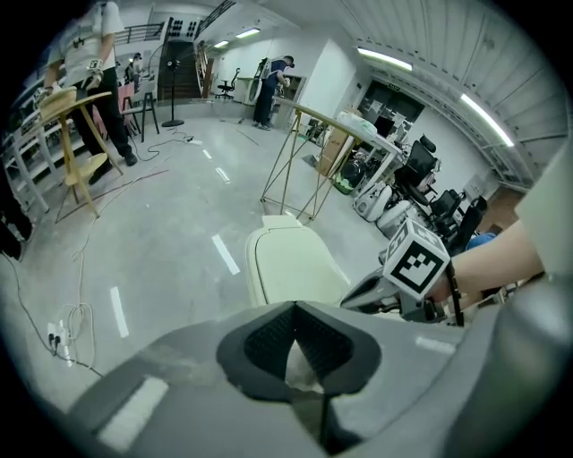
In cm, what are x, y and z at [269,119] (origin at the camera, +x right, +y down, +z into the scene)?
(-41.1, -249.2, 245.9)

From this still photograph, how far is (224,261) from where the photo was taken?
616 millimetres

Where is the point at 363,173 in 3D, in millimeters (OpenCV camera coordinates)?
(824, -655, 1317)

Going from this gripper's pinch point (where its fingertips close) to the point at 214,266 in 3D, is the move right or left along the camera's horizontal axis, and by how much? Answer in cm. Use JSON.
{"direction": "left", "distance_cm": 36.0}

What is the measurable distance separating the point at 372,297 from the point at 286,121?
3.387 metres

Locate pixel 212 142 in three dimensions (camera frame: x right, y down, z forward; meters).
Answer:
(-0.925, -1.093, 1.343)

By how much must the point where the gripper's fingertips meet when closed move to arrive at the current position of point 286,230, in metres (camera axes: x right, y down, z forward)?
(-0.014, -0.058, 0.229)

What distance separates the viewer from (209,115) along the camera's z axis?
2.107 metres

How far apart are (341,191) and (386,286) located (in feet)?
5.015

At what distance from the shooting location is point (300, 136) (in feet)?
8.625

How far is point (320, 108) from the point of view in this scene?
248.3 centimetres

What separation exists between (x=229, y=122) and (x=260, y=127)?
0.612 metres

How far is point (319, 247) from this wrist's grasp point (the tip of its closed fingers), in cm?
23.6

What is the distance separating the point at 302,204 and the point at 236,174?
621 mm

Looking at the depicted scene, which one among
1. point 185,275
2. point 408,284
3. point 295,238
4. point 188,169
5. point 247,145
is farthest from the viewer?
point 247,145

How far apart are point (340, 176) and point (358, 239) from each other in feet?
2.582

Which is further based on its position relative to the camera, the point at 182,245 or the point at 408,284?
the point at 182,245

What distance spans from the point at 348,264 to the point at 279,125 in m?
3.082

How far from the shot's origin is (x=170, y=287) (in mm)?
453

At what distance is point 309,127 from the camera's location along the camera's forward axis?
8.422 feet

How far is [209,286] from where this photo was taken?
1.716ft

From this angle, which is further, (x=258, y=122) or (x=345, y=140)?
(x=258, y=122)

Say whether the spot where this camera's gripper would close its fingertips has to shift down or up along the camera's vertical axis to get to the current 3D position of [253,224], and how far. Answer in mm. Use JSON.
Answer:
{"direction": "up", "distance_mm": 103}

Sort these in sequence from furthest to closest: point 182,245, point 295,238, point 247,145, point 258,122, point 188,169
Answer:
point 258,122
point 247,145
point 188,169
point 182,245
point 295,238

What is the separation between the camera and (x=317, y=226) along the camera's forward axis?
3.298ft

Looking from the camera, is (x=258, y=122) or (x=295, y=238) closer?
(x=295, y=238)

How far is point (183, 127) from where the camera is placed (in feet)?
4.800
